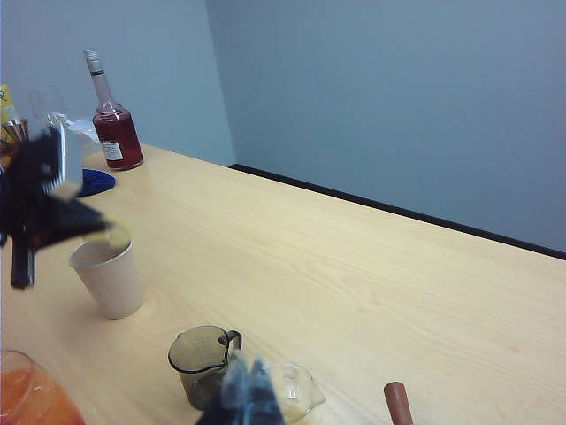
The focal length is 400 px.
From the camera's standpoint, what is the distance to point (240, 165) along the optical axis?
7.740ft

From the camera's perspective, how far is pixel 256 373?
434 millimetres

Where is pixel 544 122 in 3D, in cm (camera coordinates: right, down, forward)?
(80.4, -27.8, 126.7)

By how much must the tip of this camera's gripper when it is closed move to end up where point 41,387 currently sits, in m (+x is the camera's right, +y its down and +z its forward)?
(-0.123, 0.057, 0.119)

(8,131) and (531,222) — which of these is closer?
(8,131)

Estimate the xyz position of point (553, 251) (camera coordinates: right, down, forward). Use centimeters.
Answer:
(95.2, 14.6, 145.0)

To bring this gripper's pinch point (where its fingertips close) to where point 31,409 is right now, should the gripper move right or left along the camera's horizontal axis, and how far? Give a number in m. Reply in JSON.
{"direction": "left", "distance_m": 0.121}

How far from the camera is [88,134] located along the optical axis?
110.2 centimetres

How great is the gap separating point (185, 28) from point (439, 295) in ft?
5.93

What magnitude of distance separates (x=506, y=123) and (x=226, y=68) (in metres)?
1.35

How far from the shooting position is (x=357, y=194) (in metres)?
1.92

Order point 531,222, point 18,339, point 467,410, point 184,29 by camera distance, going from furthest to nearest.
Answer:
point 184,29
point 531,222
point 18,339
point 467,410

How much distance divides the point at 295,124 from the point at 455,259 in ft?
4.88

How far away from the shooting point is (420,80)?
1447mm

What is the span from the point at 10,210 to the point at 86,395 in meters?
0.21

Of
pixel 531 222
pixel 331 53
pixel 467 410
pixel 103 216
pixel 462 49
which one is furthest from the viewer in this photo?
pixel 331 53

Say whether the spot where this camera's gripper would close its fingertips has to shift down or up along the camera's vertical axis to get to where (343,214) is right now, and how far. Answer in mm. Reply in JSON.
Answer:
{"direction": "up", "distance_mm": 31}

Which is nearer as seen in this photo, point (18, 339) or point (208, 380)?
point (208, 380)

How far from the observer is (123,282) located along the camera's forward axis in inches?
20.09

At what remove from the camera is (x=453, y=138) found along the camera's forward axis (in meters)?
1.48

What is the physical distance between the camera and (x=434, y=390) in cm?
39.5

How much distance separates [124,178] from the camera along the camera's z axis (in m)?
0.96

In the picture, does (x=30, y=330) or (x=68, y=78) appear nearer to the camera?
(x=30, y=330)

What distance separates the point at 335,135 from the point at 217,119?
2.409 ft

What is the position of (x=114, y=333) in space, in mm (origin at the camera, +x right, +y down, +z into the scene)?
(-219, 154, 511)

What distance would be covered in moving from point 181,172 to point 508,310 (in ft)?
2.43

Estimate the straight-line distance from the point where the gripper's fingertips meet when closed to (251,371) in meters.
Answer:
0.37
